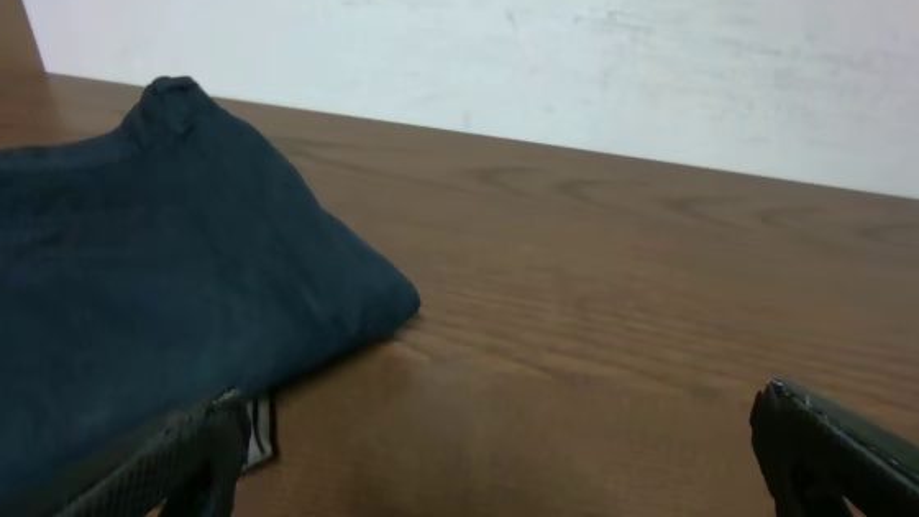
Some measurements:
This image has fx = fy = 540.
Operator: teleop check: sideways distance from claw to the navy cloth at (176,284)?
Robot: Left by 16.3 centimeters
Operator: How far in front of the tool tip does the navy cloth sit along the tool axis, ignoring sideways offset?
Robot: 15.4 centimeters
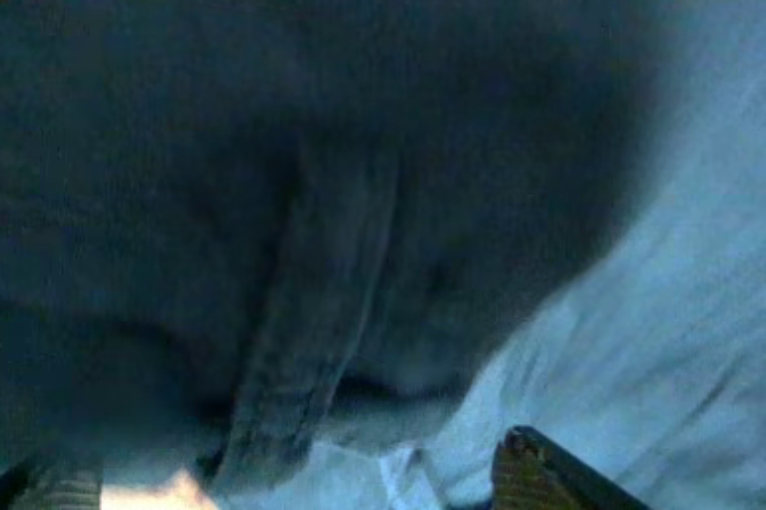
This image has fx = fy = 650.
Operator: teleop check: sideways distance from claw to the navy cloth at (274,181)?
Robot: Left by 0.4 centimeters
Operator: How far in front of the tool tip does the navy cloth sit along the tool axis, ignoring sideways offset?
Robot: 4.8 centimeters
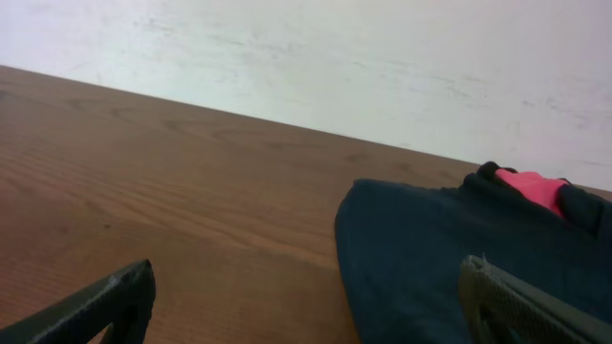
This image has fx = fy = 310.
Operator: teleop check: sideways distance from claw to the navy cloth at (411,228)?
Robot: Right by 13.0 centimeters
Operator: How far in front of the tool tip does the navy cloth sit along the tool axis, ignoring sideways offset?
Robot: 24.2 centimeters
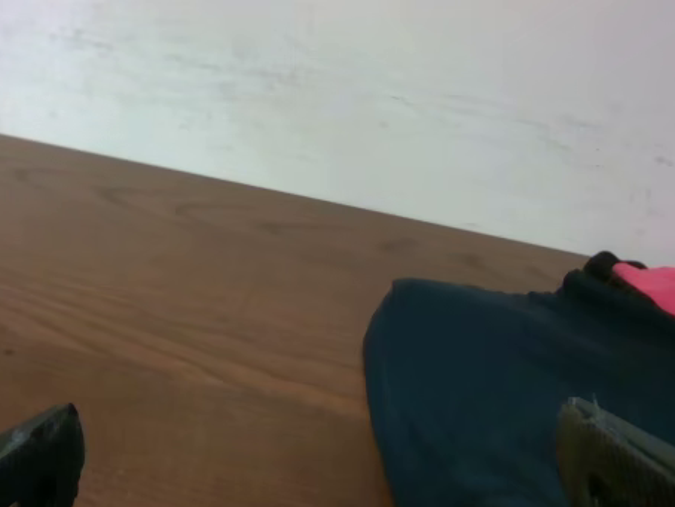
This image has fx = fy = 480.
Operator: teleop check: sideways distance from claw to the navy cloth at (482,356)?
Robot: Right by 13.0 centimeters
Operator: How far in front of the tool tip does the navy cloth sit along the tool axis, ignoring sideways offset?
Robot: 24.1 centimeters
